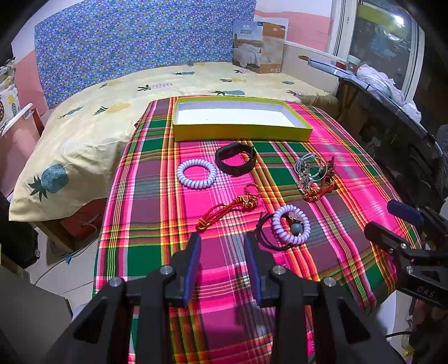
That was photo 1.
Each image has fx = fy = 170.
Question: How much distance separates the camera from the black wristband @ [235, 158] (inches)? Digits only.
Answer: 10.6

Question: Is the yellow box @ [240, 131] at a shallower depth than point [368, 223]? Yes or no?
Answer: No

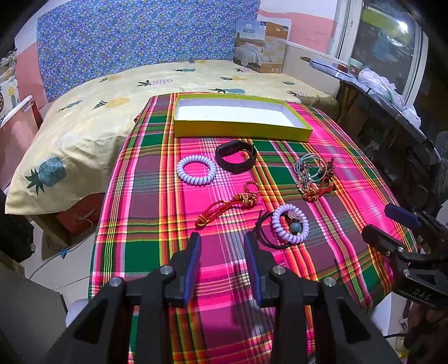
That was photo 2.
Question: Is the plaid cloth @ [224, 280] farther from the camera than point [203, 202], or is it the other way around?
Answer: point [203, 202]

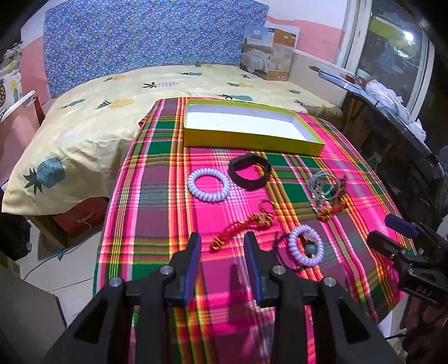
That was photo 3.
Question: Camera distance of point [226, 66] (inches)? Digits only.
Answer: 51.5

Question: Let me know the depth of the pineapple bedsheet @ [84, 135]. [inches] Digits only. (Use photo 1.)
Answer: 16.4

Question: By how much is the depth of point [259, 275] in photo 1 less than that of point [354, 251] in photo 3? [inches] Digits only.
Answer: 4.0

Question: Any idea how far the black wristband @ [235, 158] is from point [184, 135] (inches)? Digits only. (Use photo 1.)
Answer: 3.9

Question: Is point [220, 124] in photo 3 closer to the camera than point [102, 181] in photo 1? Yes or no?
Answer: Yes

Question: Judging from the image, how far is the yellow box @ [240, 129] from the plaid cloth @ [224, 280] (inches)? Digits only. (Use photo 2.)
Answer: 9.6

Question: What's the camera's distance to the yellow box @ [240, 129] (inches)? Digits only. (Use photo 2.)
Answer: 11.4

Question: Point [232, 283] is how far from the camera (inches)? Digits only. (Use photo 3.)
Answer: 5.7

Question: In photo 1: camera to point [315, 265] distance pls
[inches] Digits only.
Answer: 6.3

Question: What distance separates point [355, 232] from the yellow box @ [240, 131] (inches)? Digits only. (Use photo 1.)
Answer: 9.9

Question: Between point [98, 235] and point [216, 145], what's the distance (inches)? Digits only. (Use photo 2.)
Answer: 8.7

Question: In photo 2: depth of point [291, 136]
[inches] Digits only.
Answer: 12.5

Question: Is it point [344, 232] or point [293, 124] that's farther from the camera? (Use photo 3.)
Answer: point [293, 124]

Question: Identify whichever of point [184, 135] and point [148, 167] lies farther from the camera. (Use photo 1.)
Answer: point [184, 135]

